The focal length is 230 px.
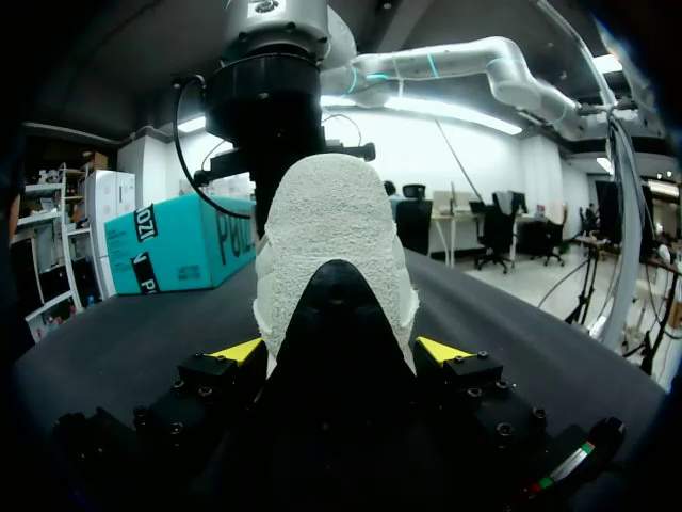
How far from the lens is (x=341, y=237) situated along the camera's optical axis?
8.4 cm

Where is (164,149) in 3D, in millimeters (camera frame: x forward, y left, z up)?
(2611, 3044, 1924)

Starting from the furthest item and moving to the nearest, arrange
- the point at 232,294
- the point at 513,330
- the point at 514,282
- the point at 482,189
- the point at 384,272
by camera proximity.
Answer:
1. the point at 482,189
2. the point at 514,282
3. the point at 232,294
4. the point at 513,330
5. the point at 384,272

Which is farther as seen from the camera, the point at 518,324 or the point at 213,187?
the point at 213,187

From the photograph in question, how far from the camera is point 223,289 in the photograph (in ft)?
1.048

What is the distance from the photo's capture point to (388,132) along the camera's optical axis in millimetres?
2994

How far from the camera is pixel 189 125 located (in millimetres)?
2289

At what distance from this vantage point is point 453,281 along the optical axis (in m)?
0.277

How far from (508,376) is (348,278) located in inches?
4.74

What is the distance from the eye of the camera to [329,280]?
0.262 feet

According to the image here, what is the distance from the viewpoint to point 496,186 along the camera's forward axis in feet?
10.705

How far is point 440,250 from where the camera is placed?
3362 millimetres

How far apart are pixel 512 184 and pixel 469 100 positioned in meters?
1.824

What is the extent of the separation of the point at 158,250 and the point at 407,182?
11.076 ft

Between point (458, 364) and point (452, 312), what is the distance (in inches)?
5.59

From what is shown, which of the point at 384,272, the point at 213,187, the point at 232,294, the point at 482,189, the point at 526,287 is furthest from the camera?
the point at 482,189

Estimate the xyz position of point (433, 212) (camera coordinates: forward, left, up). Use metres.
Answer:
(2.962, -1.302, 0.694)

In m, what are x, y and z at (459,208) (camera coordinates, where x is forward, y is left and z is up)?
(3.058, -1.821, 0.817)

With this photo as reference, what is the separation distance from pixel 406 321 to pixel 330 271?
0.038m

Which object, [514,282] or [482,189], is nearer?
[514,282]

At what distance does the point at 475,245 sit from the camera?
3.446 meters

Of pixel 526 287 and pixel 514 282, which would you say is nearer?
pixel 526 287

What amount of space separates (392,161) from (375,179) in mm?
3427
